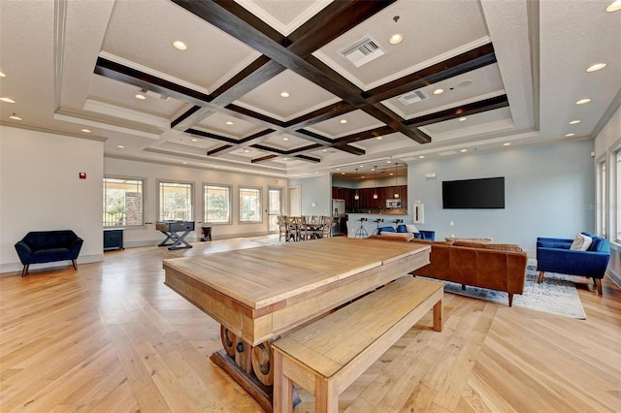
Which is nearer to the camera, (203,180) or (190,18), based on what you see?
(190,18)

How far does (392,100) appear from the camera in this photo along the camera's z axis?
14.1 feet

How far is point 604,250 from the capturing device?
3646mm

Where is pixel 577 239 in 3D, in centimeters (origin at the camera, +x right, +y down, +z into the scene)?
(442, 55, 409)

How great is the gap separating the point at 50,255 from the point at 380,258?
19.6 feet

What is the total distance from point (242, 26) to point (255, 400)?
3.01m

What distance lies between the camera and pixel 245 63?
313 cm

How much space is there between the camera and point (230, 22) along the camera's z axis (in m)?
2.23

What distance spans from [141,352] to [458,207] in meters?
7.82

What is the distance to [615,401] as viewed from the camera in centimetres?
163

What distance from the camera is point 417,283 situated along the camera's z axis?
2.59m

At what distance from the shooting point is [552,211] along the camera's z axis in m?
5.88

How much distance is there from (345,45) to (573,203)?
21.4ft

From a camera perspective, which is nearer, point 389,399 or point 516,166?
point 389,399

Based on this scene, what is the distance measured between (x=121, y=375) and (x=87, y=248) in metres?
5.13

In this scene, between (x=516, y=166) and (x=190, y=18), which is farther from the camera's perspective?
(x=516, y=166)

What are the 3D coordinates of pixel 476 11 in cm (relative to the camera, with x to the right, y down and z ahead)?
(154, -181, 229)

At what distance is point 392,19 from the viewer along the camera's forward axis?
2.41 meters

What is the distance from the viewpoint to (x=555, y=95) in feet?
11.0

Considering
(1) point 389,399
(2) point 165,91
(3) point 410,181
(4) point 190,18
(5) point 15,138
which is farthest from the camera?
(3) point 410,181

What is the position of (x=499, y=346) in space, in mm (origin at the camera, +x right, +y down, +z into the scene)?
(1728, 1283, 2268)

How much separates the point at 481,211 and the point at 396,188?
519cm

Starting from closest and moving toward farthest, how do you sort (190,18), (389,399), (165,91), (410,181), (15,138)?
(389,399) → (190,18) → (165,91) → (15,138) → (410,181)
